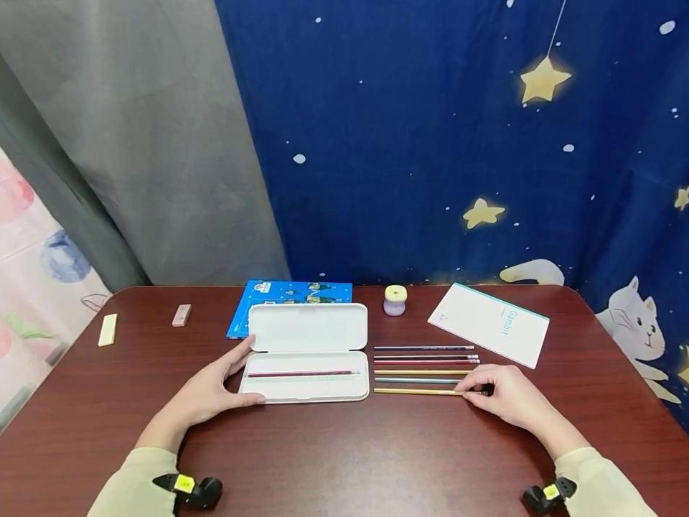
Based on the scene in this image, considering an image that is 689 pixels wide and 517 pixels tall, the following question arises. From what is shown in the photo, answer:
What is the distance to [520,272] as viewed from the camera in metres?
0.726

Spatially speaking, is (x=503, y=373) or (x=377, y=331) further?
(x=377, y=331)

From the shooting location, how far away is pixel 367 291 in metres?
0.725

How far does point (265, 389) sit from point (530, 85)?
634 millimetres

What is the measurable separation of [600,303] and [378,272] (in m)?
0.461

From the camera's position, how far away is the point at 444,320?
2.134 ft

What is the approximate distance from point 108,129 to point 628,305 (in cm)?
92.5

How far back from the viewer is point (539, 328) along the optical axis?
2.062ft

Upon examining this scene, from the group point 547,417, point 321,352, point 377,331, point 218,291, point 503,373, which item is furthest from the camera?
point 218,291

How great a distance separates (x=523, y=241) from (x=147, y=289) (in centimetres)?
78.7

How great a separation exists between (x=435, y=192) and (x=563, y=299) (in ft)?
1.363

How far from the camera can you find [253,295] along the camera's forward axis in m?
0.712

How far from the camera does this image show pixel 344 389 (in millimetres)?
542

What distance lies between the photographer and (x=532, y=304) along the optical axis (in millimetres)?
694

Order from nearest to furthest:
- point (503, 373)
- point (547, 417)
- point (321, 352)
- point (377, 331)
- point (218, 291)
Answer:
point (547, 417) → point (503, 373) → point (321, 352) → point (377, 331) → point (218, 291)

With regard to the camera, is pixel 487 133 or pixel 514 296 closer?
pixel 487 133

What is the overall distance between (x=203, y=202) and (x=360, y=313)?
1.121 feet

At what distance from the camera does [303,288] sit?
0.722 m

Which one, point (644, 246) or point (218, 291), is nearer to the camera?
point (644, 246)

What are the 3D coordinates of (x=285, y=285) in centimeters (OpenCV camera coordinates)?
(-12.3, 6.4, 72.9)

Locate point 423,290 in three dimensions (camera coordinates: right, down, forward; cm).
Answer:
(17.4, 7.9, 73.1)

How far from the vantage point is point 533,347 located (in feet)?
1.951

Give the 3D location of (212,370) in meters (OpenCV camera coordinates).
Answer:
(-0.188, 0.178, 0.507)
